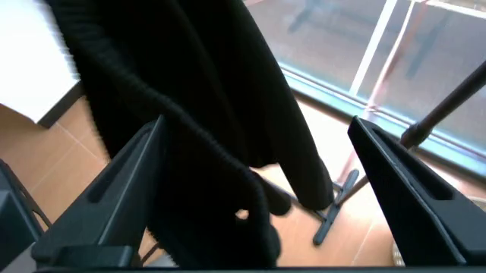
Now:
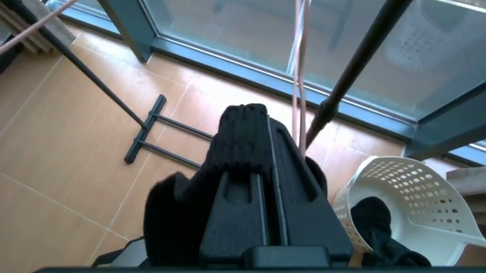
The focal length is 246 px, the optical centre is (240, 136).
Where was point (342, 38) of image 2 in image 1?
[426, 65]
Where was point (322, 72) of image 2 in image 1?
[396, 98]
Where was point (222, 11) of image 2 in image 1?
[300, 32]
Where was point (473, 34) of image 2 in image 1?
out of view
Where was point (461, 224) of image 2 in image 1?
out of view
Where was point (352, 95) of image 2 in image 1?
hidden
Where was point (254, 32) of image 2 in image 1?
[329, 54]
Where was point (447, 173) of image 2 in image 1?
out of view
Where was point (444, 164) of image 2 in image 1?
out of view
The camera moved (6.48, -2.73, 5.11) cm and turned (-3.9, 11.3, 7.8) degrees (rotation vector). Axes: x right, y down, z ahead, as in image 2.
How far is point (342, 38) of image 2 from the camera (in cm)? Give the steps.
Match in image 1: (426, 65)
Lens distortion: small
Without the rotation = (426, 65) rotated by (3.9, -11.3, -7.8) degrees = (351, 36)
Disparity in x = 351 - 342 = 9 px, too small to triangulate
Depth by eye ≈ 94.8 cm
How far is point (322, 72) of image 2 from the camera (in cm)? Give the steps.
Match in image 1: (396, 98)
Lens distortion: small
Without the rotation = (396, 98) rotated by (3.9, -11.3, -7.8) degrees = (330, 69)
Disparity in x = 330 - 322 = 8 px, too small to triangulate
Depth by eye ≈ 118.0 cm
